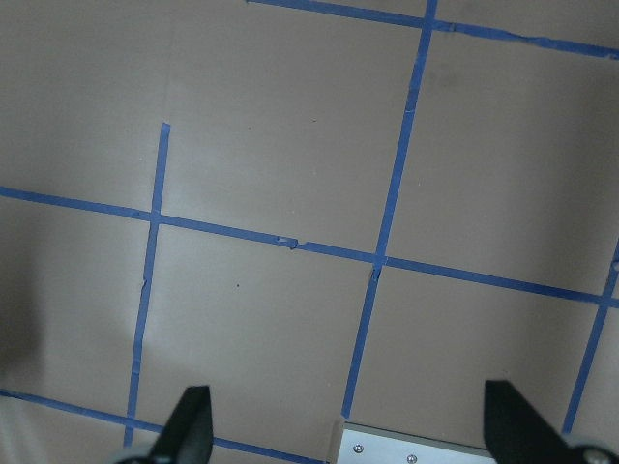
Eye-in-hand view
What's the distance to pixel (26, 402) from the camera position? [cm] 53.1
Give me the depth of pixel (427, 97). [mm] 445
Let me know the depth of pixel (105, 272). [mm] 498
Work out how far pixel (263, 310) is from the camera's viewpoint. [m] 0.492
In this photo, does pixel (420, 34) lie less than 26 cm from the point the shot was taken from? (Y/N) N
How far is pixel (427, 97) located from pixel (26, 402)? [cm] 57.5
